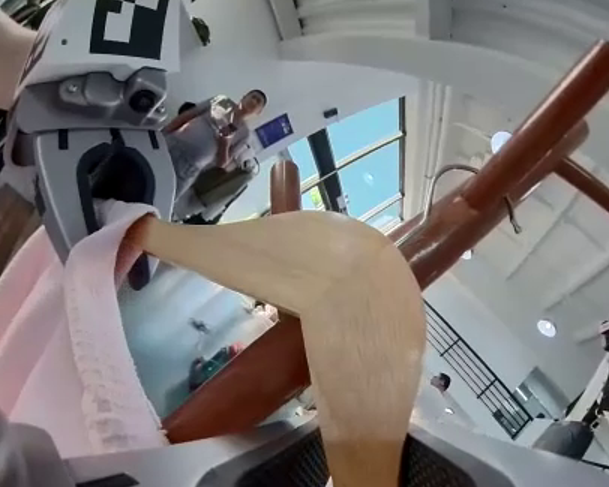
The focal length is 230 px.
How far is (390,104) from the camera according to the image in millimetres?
3734

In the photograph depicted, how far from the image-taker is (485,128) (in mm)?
2938

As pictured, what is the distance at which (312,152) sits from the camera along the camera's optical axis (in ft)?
12.64

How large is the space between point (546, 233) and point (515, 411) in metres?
4.06

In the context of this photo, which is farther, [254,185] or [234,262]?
[254,185]

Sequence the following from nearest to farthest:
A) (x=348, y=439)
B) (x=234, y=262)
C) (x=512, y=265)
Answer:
(x=348, y=439)
(x=234, y=262)
(x=512, y=265)

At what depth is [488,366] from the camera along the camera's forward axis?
347.8 centimetres

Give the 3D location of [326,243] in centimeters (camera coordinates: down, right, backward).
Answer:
(0.0, 0.8, -9.0)

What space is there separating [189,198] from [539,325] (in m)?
6.83

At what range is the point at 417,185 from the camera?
4714 mm

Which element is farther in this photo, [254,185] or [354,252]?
[254,185]

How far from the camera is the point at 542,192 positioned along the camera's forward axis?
2463mm

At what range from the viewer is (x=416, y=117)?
12.397ft

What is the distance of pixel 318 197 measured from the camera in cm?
450.1

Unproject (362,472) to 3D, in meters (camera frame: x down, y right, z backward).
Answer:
(0.088, 0.018, -0.057)

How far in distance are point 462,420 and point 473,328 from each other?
7.192 feet

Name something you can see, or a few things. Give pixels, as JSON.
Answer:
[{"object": "wooden hanger", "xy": [357, 303]}, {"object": "brown coat rack", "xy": [546, 117]}]

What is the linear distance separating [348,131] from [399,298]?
4300 mm
